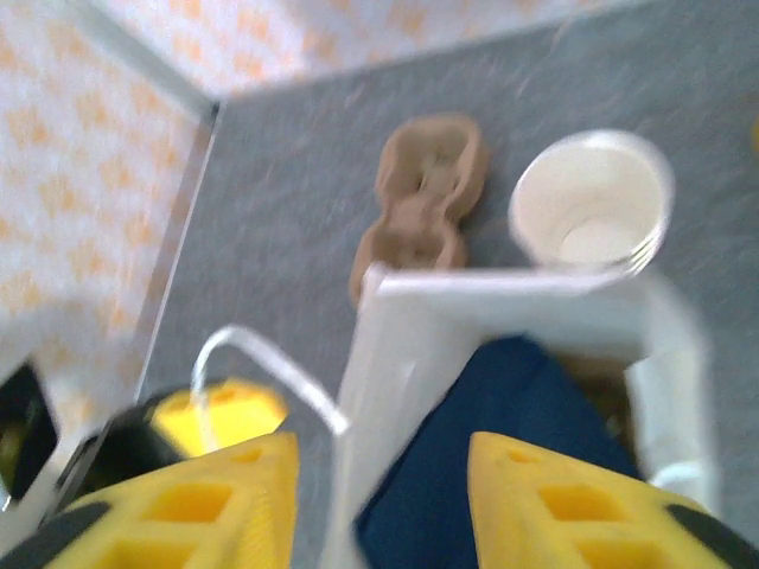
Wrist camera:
fingertips → the brown pulp cup carrier = 0.446 meters
the blue napkin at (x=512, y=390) fingertip range = 0.244 meters
